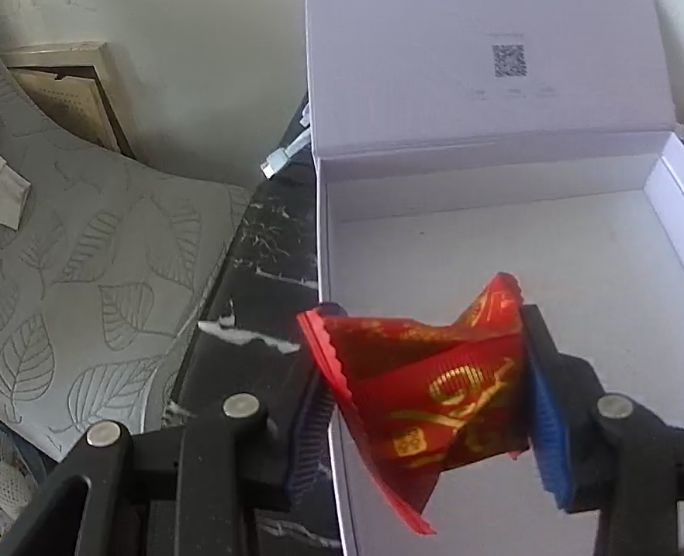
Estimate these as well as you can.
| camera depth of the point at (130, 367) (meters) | 0.565 |
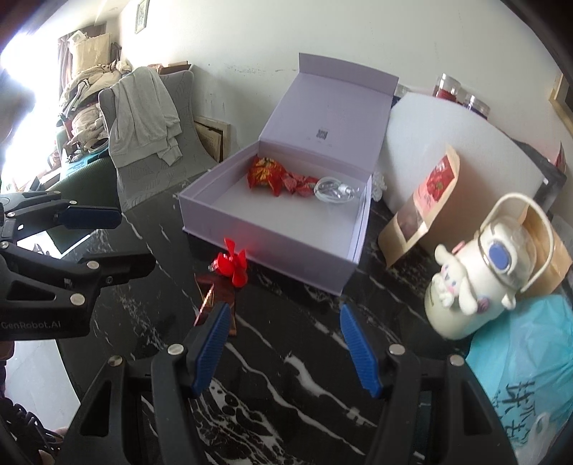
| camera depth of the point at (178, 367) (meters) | 0.066 |
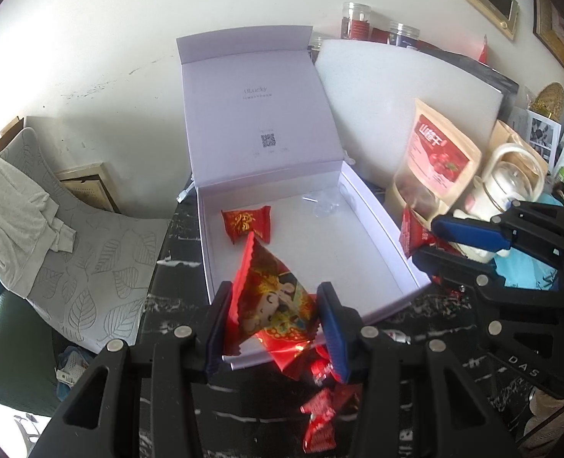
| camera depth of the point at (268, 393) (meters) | 0.195 |
